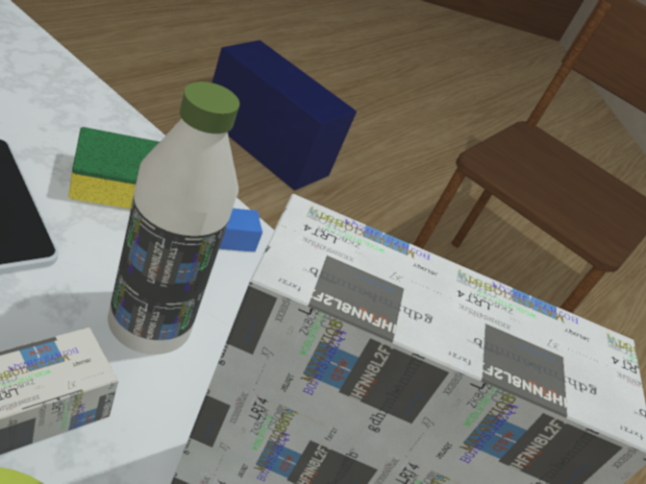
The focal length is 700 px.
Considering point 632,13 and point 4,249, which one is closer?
point 4,249

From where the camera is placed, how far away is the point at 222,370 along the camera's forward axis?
0.949 feet

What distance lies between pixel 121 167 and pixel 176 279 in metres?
0.165

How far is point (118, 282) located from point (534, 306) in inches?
10.18

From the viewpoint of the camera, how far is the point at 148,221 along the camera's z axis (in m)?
0.395

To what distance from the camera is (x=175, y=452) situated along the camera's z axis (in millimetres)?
416

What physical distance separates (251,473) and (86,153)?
31.9 cm

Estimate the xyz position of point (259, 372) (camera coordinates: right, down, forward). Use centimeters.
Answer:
(-2.6, 5.3, 28.5)

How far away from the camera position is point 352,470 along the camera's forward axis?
1.009 ft

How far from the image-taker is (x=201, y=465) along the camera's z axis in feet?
1.089

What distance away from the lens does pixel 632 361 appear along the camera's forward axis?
29.9 centimetres

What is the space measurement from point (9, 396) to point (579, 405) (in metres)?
0.280

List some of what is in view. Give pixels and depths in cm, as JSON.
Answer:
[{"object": "block", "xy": [242, 230], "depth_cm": 55.3}, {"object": "bottle", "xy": [176, 225], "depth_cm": 39.1}]

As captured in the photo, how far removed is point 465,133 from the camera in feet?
9.389

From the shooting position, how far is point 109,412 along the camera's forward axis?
1.358 feet

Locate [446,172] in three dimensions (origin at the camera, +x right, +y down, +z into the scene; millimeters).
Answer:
(445, -252, 2571)

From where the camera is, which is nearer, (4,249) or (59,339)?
(59,339)
